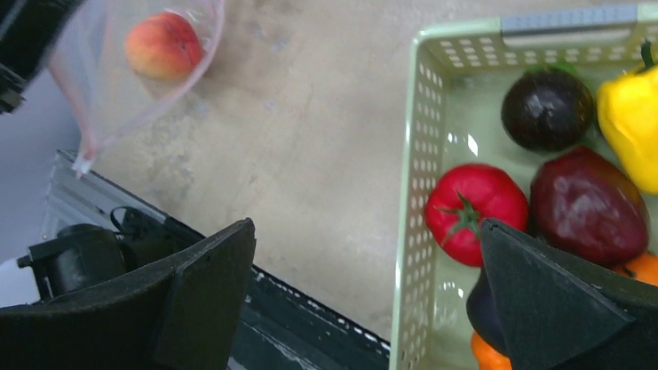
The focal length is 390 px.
**Question:** To end up at the pale green basket at (473, 56), should the peach be nudged left or right?
**Answer:** right

**Question:** Consider the dark round fruit at (549, 103). Is the peach to its right or its left in the image?
**Answer:** left

**Question:** Compared with 12 centimeters, is the peach narrower? Return a boolean.
**Answer:** true

**Question:** Can you confirm whether the dark round fruit at (549, 103) is wider than 11 centimeters? Return a boolean.
**Answer:** false

**Question:** To put the peach at the dark round fruit at (549, 103), which way in the frame must it move? Answer with up or down.
**Answer:** down

**Question:** Does sliding the dark round fruit at (549, 103) across to the peach bring it closer to the camera or take it farther from the camera?
**Answer:** farther

